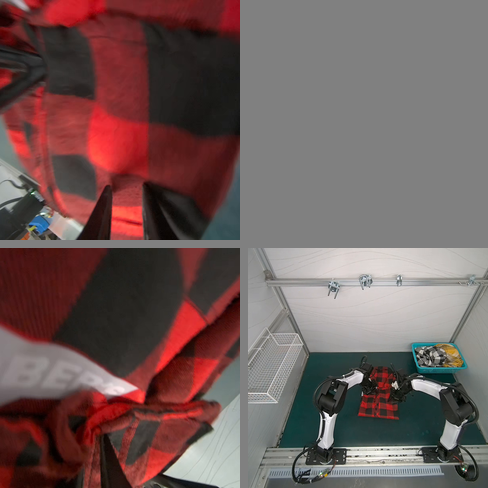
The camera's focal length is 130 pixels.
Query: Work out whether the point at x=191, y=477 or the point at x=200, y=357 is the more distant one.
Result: The point at x=191, y=477.
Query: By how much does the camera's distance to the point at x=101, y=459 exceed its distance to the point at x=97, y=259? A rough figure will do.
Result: About 3 centimeters.
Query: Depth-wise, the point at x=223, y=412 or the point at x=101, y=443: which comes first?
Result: The point at x=101, y=443.
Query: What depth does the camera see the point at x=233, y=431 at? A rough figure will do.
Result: About 54 centimeters.
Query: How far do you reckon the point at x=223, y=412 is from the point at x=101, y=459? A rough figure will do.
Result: About 60 centimeters.
